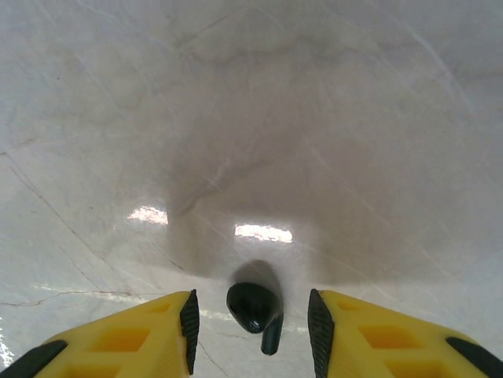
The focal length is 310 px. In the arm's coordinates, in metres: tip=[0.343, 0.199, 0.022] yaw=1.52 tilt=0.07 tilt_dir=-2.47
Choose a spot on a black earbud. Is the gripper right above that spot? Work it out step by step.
Black earbud: pixel (253, 305)
Going straight down, the gripper lands at: (252, 304)
Offset right in the image ≈ 0.000 m
Offset up in the image ≈ -0.001 m
Image right, in the arm's axes = (cos(yaw), sin(yaw)) = (cos(1.52), sin(1.52)) = (0.051, 0.999)
Image up, in the arm's axes = (-sin(yaw), cos(yaw)) = (-0.999, 0.051)
Move = offset right × image right + offset up × image up = 0.000 × (0.051, 0.999) + (-0.001) × (-0.999, 0.051) = (0.001, 0.000) m
Goal = tip + move = (0.343, 0.199) + (0.001, 0.000) = (0.344, 0.199) m
Length of the move = √(0.001² + 0.000²) = 0.001 m
Lined up (within 0.02 m)? 0.001 < 0.02, so yes
